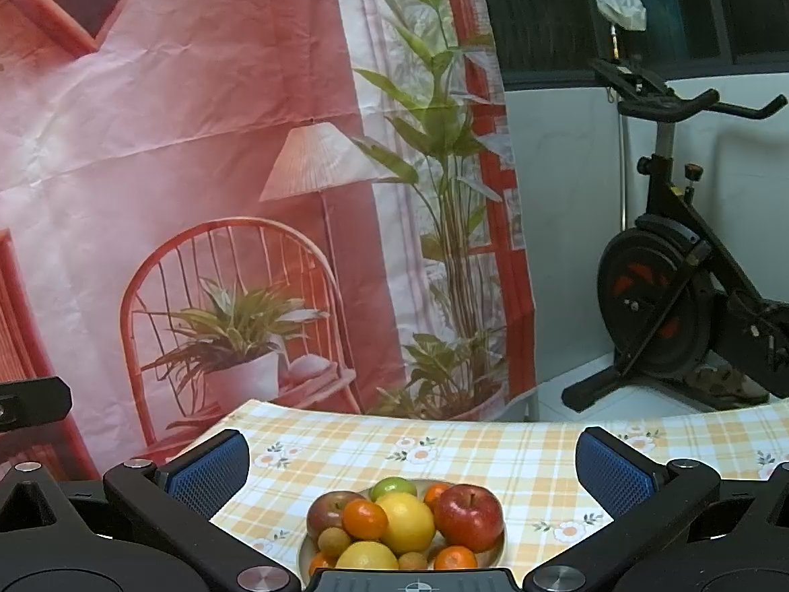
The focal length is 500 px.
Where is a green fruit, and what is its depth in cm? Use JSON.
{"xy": [388, 485], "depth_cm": 48.4}
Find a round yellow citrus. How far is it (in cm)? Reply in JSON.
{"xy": [410, 525], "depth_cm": 42.1}
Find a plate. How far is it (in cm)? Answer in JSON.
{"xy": [501, 543], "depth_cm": 40.9}
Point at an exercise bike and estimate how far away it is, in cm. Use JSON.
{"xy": [676, 297], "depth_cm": 126.9}
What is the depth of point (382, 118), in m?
0.914
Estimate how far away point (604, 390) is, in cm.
153.4
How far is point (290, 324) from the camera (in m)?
0.885
